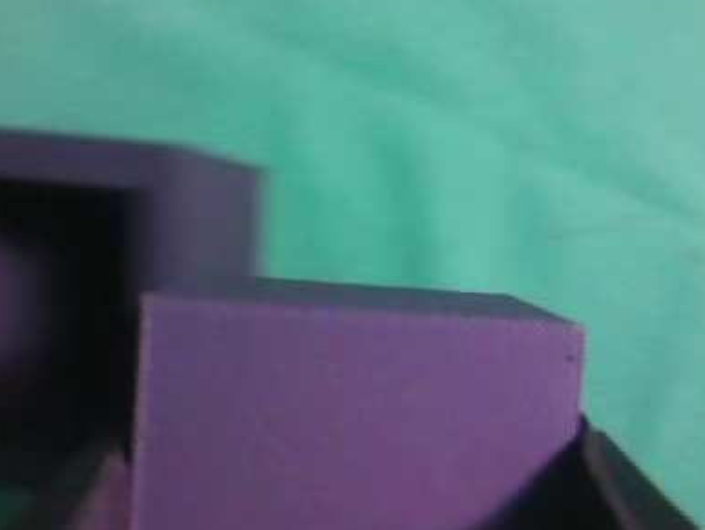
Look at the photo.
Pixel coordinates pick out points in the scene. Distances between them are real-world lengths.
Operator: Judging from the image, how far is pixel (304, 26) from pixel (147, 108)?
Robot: 0.056 m
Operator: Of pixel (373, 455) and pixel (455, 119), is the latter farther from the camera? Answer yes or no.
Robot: Yes
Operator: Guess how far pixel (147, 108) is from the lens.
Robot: 0.284 m
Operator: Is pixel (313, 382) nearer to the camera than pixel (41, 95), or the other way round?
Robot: Pixel (313, 382)
